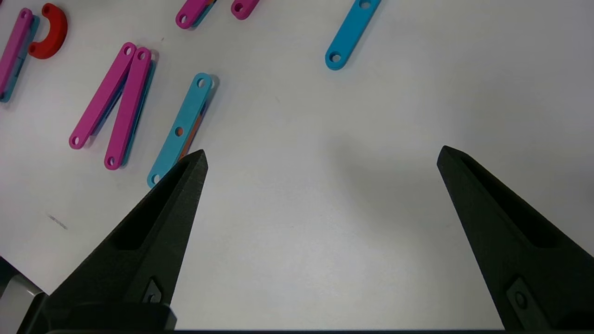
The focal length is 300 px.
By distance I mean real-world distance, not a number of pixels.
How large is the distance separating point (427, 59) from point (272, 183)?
6.33 inches

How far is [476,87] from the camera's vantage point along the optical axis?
0.736 ft

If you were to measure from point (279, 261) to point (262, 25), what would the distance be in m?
0.216

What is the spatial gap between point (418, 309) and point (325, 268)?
0.240ft

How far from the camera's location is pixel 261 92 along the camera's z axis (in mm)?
275

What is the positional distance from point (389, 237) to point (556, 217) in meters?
0.110

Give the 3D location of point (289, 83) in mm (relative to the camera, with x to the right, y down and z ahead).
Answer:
(-9, -78, 269)

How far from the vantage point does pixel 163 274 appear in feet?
0.277

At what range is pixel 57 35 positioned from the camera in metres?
0.352

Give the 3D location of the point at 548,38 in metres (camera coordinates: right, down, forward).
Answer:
(0.179, -0.095, 0.215)

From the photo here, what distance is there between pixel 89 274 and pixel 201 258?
217 millimetres

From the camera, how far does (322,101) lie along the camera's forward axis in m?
0.258

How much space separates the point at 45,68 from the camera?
1.199ft

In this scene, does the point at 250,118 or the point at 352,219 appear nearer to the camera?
the point at 352,219

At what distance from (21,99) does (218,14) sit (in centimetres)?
28.4

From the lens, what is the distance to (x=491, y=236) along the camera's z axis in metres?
0.087

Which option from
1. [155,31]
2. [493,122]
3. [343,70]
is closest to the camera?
[493,122]

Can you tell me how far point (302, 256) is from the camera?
24.7 cm

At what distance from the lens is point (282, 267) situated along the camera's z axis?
25.1 cm

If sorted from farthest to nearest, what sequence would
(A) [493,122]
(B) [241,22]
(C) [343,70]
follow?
(B) [241,22] → (C) [343,70] → (A) [493,122]

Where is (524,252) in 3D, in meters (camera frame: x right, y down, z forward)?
(0.055, 0.020, 0.073)

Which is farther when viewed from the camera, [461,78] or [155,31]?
[155,31]
